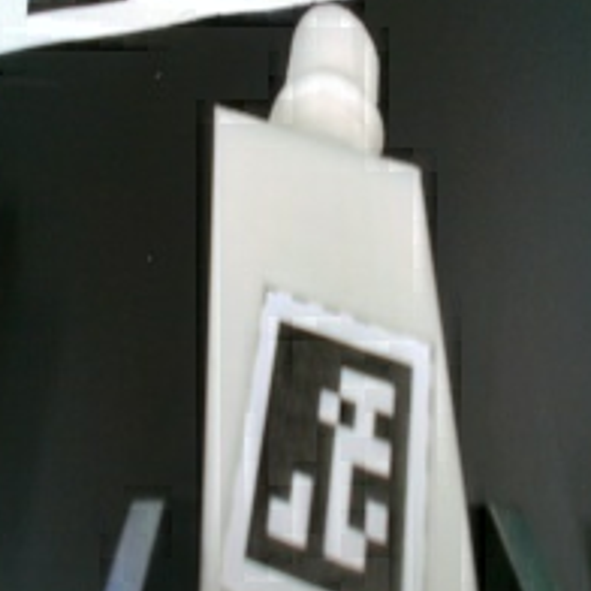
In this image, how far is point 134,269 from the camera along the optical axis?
19.8cm

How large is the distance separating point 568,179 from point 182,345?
168mm

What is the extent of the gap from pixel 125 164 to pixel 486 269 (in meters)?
0.157

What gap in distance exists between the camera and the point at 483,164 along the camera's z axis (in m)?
0.208

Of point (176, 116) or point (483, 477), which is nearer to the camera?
point (483, 477)

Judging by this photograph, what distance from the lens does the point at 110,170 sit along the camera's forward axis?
209mm

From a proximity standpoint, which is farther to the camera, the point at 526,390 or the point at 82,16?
the point at 82,16

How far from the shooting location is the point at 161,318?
0.193 metres

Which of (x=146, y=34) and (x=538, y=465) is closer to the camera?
(x=538, y=465)

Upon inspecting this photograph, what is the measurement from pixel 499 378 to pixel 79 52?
0.662 feet

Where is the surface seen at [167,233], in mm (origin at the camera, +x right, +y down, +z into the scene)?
(-54, -15, 202)

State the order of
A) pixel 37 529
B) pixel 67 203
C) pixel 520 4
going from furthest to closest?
pixel 520 4, pixel 67 203, pixel 37 529

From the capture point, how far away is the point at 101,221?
20.3 centimetres

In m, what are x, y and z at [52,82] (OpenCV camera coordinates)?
(-0.112, -0.055, 0.220)

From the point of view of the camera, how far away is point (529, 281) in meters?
0.195

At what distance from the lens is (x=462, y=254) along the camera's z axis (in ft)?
0.649

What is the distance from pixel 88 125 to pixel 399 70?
14.2 centimetres

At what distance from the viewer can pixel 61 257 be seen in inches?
7.86

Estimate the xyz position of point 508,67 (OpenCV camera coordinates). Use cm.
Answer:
(9.8, -5.9, 21.9)

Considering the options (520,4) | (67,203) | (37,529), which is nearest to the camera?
(37,529)

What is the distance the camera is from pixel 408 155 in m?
0.209

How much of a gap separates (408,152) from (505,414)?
0.073m
